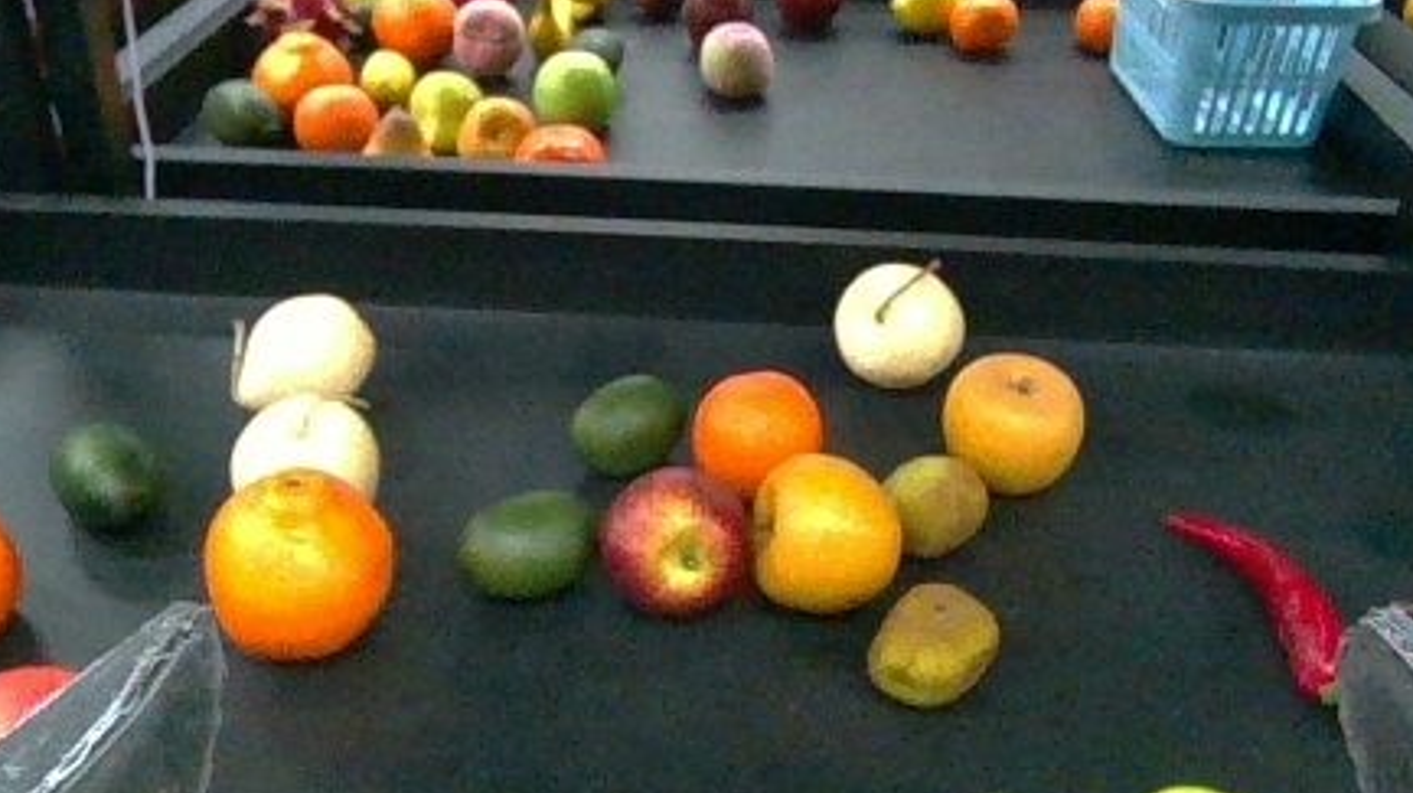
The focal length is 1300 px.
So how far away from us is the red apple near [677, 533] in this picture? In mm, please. around 689 mm
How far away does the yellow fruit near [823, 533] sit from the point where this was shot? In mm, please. around 690 mm
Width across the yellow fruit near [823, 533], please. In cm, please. around 8.1 cm
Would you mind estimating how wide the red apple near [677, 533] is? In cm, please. around 7.9 cm
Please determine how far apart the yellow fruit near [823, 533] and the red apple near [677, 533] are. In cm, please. around 7.8 cm
